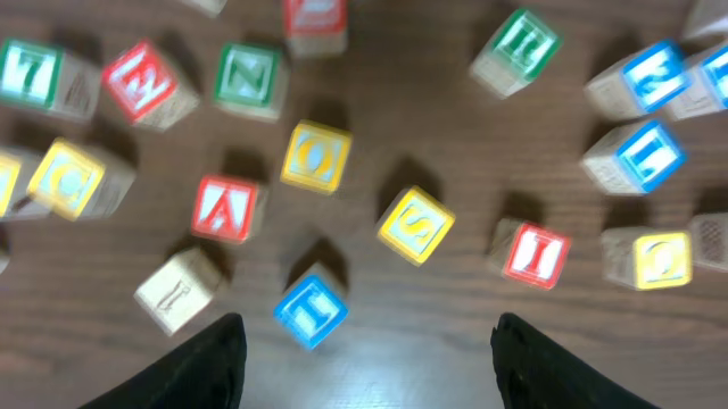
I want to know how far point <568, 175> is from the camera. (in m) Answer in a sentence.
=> The distance from the camera to point <568, 175> is 0.229 metres.
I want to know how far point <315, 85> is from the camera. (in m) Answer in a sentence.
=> The distance from the camera to point <315, 85> is 0.220 metres.
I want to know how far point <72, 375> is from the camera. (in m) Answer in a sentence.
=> The distance from the camera to point <72, 375> is 0.222 metres.
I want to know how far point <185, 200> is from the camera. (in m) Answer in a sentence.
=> The distance from the camera to point <185, 200> is 0.220 metres.
